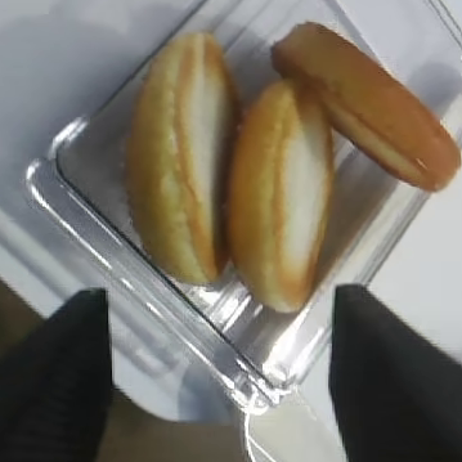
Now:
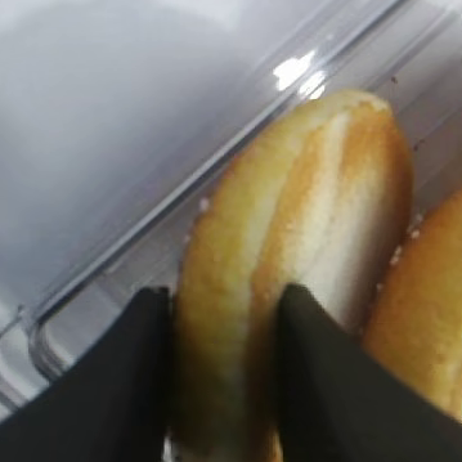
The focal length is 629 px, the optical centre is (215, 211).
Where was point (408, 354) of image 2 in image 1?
[252, 151]
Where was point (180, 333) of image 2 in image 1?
[142, 128]
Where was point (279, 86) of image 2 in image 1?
hidden
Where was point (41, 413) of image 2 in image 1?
on the gripper
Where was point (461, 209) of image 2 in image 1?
[265, 92]
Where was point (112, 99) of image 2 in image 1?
[61, 75]
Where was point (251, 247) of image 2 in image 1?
[170, 81]
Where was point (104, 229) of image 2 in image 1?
[64, 155]
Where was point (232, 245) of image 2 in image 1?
[161, 82]
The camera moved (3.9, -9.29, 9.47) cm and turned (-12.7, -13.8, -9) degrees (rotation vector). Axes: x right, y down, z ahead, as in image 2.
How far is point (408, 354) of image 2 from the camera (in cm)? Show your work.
Match in image 1: (252, 151)
Lens distortion: small
Without the rotation = (252, 151) rotated by (12.7, 13.8, 9) degrees = (437, 18)
Parallax in y = 18 − 354 = -336 px
Pixels from centre = 18 − 211 = -193 px
Depth = (focal length × move down − pixels from centre × move ahead) / parallax = (629 × (-9.29) − (-193) × 9.47) / (-336) = (-5843.41 − (-1827.71)) / (-336) = -4015.7 / (-336) = 12.0 cm
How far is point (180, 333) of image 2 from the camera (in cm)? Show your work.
Match in image 1: (142, 128)
Lens distortion: small
Without the rotation = (142, 128) rotated by (12.7, 13.8, 9) degrees = (321, -20)
Parallax in y = -20 − 333 = -353 px
Pixels from centre = -20 − 211 = -231 px
Depth = (focal length × move down − pixels from centre × move ahead) / parallax = (629 × (-9.29) − (-231) × 9.47) / (-353) = (-5843.41 − (-2187.57)) / (-353) = -3655.84 / (-353) = 10.4 cm
